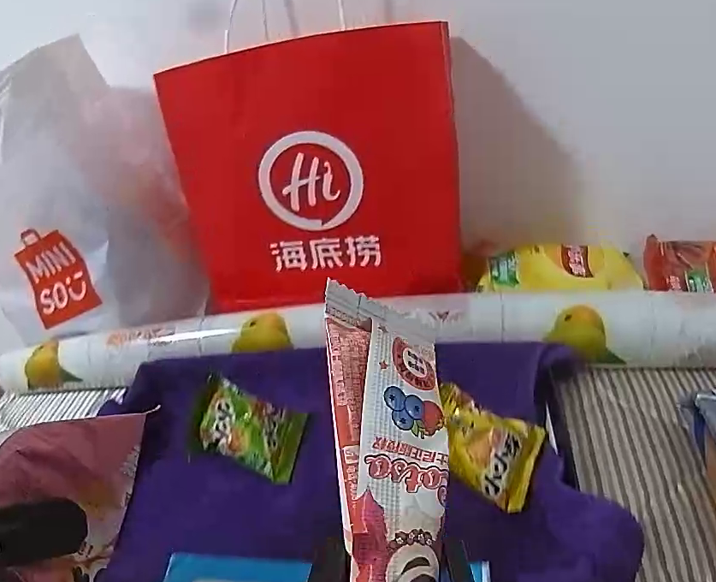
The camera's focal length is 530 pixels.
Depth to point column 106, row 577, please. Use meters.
0.251 meters from the camera.

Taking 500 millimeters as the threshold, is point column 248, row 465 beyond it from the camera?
nope

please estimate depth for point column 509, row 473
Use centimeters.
Close to 29.2 centimeters.

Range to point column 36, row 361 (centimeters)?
I'd estimate 46.8 centimeters.

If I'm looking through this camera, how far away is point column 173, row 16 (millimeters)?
Point column 173, row 16 sits about 464 millimeters away.

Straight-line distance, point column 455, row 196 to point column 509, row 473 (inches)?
Roughly 8.6 inches in a straight line.

